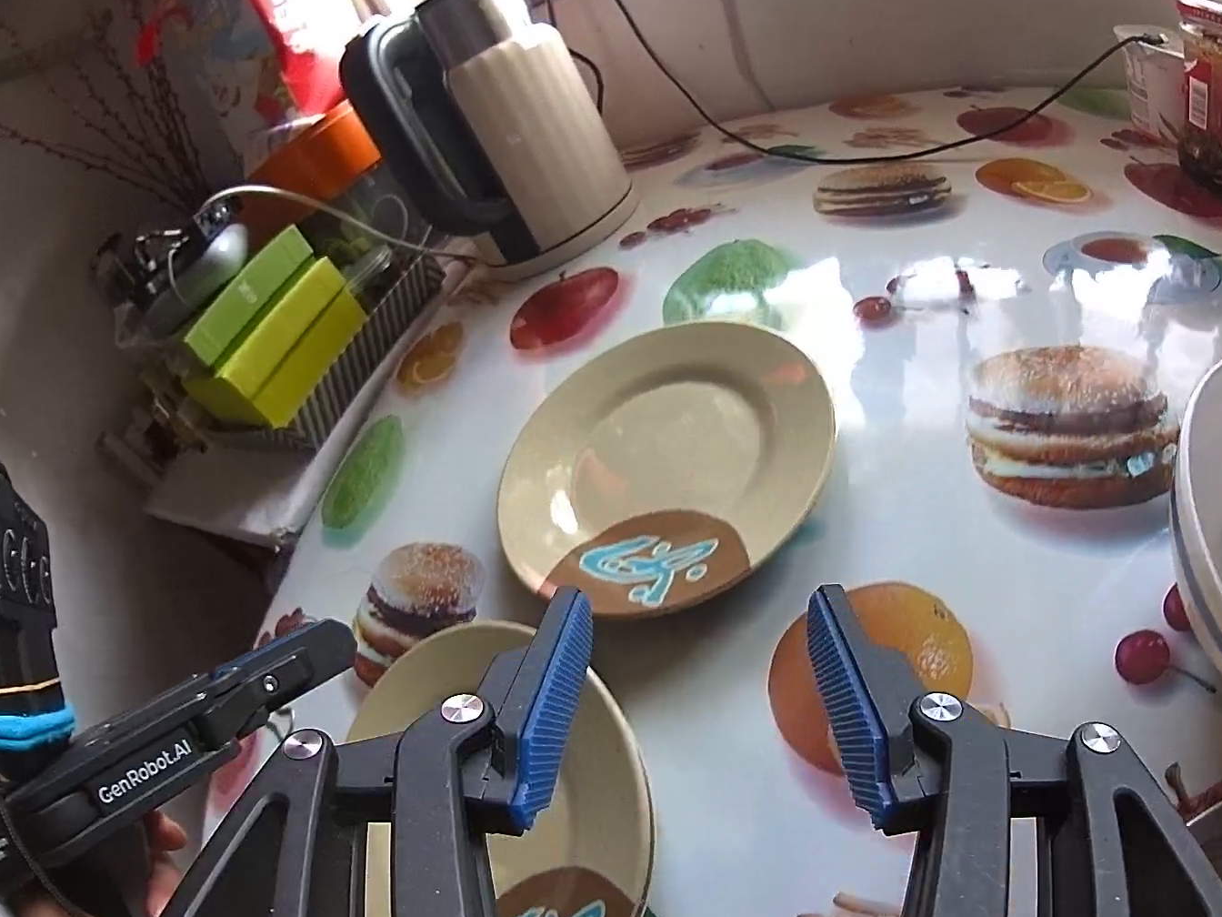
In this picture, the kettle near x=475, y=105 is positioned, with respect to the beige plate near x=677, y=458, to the left.
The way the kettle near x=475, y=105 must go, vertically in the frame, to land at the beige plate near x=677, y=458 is down.
